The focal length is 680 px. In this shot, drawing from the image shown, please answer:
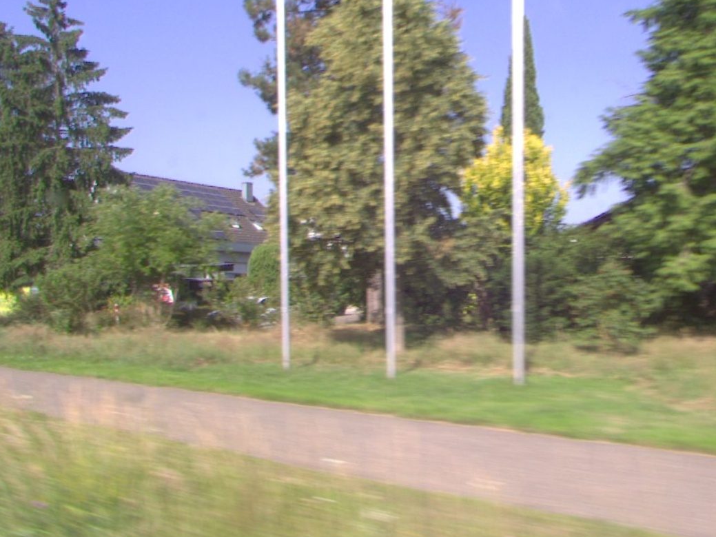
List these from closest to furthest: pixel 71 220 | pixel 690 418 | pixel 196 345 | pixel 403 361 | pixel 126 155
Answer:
pixel 690 418 → pixel 403 361 → pixel 196 345 → pixel 71 220 → pixel 126 155

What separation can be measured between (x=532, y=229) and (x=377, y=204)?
7908 mm

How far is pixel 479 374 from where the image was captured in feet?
39.3

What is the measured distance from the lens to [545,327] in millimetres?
16431

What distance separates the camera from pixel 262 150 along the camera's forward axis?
2468 centimetres

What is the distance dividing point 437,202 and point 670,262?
534 centimetres

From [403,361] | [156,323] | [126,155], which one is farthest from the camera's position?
[126,155]

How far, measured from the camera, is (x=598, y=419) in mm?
7208

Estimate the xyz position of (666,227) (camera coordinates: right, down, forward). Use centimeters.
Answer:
(642, -85, 1335)

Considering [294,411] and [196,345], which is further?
[196,345]

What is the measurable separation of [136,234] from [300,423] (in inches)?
620

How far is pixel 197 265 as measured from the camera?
22.8 m

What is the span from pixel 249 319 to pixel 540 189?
914 cm

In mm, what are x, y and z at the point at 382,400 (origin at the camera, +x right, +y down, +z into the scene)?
(345, 1708, 9134)

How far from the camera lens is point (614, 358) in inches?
481

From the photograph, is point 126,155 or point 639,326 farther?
point 126,155

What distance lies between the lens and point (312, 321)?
801 inches

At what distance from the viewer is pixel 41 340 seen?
19.2 meters

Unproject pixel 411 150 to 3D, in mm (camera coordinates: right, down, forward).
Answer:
(1109, -2282, 13748)

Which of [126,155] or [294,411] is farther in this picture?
[126,155]

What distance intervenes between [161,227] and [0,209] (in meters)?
22.2

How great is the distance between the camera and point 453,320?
2559cm

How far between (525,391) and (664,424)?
2.71m
